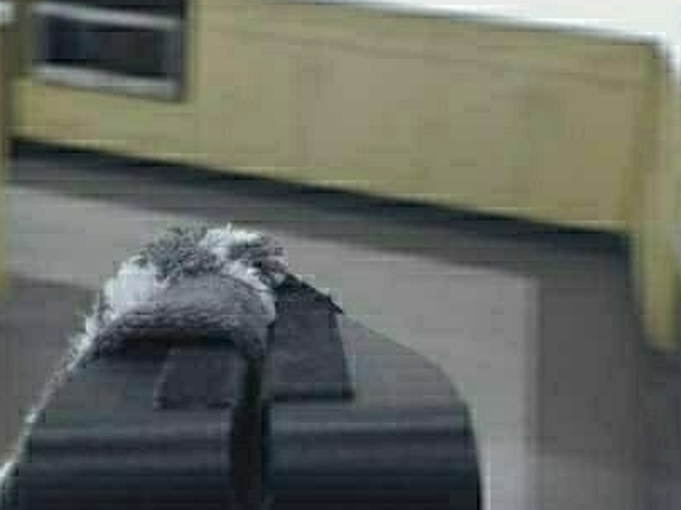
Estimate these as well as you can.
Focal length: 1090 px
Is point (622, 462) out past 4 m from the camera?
no

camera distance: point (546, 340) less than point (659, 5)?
yes

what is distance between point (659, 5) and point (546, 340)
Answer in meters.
1.36 m

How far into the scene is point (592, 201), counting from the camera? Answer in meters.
Approximately 3.78 m.

